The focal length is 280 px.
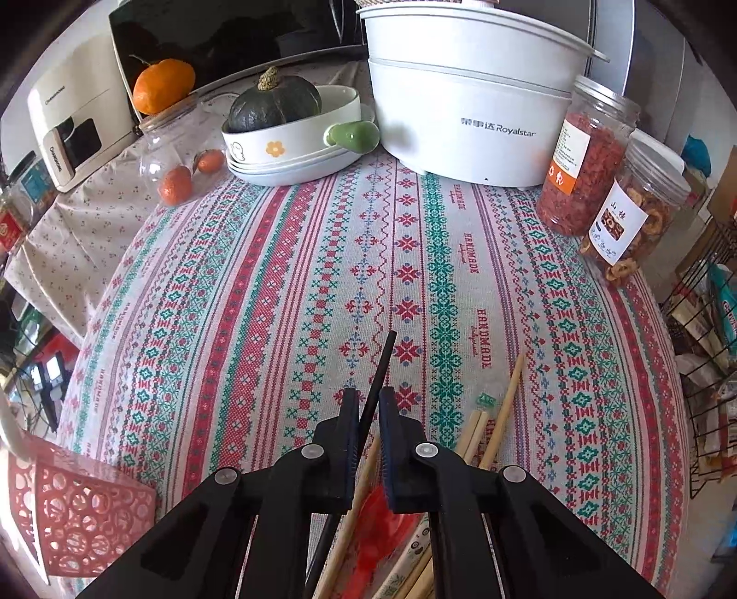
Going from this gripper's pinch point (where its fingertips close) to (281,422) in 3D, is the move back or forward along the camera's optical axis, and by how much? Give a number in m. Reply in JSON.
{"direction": "forward", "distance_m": 0.019}

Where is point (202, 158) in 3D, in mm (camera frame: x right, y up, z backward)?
(-224, 220, -282)

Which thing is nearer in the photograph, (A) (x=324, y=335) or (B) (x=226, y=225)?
(A) (x=324, y=335)

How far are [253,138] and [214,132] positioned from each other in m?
0.129

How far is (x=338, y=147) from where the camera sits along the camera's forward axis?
22.4cm

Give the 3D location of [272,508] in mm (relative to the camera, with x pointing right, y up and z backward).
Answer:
(-23, -43, -53)

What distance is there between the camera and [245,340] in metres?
0.177

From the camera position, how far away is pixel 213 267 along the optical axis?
0.212 m

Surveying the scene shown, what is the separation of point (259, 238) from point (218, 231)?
55mm

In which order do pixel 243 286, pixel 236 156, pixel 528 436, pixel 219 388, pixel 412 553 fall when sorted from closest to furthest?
pixel 412 553 < pixel 528 436 < pixel 219 388 < pixel 243 286 < pixel 236 156

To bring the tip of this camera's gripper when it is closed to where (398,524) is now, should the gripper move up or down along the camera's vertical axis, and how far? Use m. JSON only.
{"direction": "down", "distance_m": 0.062}

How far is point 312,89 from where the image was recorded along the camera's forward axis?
0.685ft

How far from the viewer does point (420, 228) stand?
0.701 feet

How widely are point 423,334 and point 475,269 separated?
0.221 feet

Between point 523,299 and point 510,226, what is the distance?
0.076 metres

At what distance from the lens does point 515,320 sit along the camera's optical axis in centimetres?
17.0

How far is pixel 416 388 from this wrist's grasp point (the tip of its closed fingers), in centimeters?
3.5

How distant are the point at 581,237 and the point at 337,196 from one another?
234mm

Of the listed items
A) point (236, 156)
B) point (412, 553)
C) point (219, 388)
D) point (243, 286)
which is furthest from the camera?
point (236, 156)

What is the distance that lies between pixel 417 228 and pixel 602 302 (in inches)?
6.47

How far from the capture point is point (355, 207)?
0.232 m

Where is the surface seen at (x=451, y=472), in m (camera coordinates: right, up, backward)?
(0.022, -0.040, -0.068)

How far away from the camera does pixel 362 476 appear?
0.423 ft

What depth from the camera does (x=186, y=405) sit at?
0.155 m

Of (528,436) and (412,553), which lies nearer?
(412,553)

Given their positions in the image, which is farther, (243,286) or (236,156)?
(236,156)

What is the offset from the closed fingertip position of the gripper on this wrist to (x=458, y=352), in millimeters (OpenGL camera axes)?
(51, 20, -34)
